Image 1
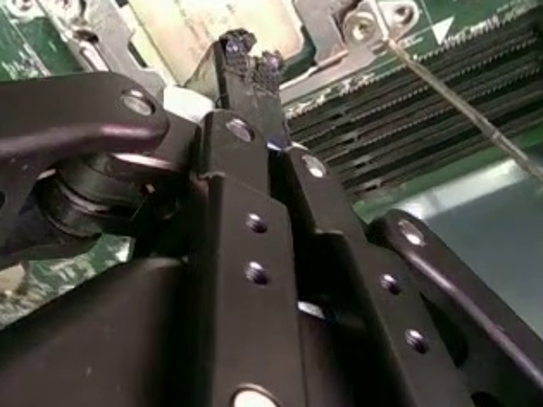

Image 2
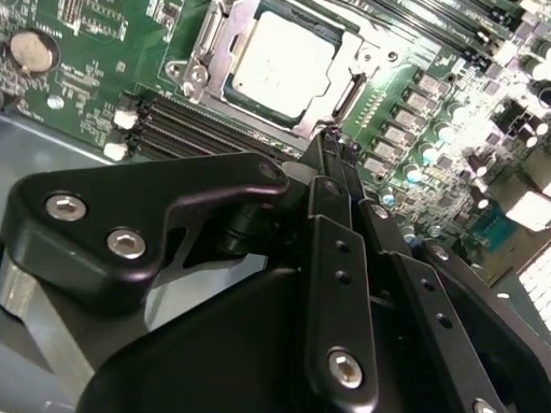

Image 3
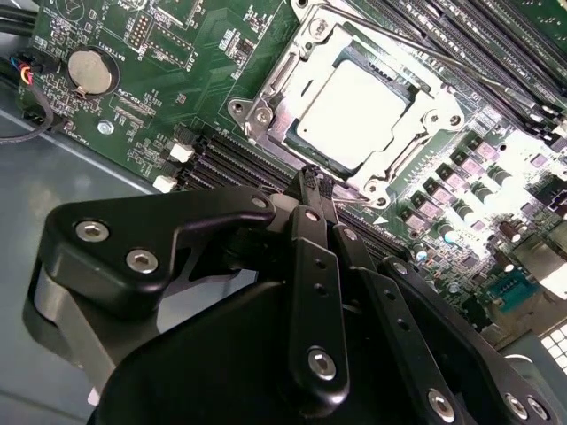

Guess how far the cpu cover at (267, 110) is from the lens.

16.8 centimeters

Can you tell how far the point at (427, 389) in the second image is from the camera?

7.4 centimeters

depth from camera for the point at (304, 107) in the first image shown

21.4 centimeters

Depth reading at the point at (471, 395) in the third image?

8.4 centimeters

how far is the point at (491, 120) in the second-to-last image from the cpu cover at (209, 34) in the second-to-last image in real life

15.1 centimeters

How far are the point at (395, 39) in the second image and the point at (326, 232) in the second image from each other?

14.0 centimeters

